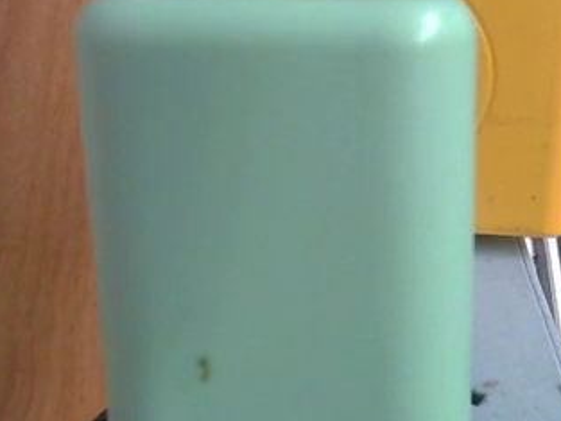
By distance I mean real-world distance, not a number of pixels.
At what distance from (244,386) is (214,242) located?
0.043 ft

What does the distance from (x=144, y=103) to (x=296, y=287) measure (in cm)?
1.9

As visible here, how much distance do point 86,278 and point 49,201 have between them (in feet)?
0.12

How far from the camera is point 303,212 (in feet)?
0.18

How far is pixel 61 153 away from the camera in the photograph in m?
0.31

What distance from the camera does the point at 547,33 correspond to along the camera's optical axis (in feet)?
0.30

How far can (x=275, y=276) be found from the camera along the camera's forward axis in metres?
0.06

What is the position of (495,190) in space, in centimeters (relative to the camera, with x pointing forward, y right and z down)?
(9.9, 3.1, -0.3)

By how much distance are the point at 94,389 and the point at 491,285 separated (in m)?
0.21

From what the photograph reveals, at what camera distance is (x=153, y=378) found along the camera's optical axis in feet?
0.21

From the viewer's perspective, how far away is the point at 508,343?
84 millimetres

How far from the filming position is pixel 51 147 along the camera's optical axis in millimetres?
308

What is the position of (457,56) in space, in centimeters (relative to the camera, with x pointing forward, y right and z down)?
(5.1, 1.3, -1.2)

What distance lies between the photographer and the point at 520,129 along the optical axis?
3.78 inches

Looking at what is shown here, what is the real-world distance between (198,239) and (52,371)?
23.4 cm

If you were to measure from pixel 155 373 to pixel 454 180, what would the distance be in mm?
30

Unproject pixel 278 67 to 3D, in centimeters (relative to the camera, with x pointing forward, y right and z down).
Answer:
(5.2, 0.0, -1.1)

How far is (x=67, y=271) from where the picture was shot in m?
0.29
